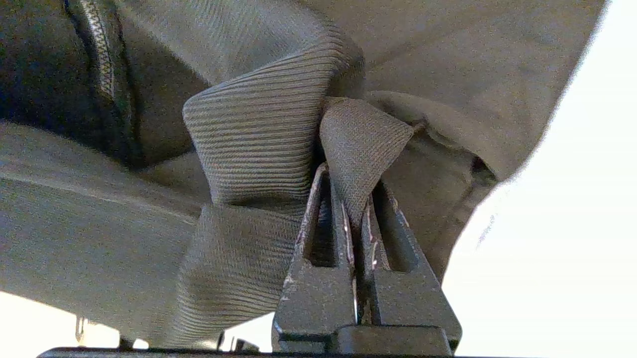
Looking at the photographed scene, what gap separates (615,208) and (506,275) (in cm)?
9.5

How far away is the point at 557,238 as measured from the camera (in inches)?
9.93

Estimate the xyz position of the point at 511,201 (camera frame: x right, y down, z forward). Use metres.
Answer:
(0.153, 0.017, 0.253)

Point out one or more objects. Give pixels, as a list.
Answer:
- hem (249, 139)
- zipper (94, 50)

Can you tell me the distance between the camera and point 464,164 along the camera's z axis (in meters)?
0.22

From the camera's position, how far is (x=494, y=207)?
256mm

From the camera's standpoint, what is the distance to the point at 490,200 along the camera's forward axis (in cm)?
25.5

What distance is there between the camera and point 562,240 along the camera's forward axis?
25.2 centimetres

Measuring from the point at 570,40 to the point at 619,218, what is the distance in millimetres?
142

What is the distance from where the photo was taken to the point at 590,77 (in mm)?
231

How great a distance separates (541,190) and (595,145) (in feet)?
0.16

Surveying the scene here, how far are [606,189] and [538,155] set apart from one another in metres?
0.06

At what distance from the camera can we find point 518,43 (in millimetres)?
210

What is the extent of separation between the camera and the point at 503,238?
258mm

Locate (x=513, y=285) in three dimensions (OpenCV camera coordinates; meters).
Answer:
(0.160, 0.087, 0.262)
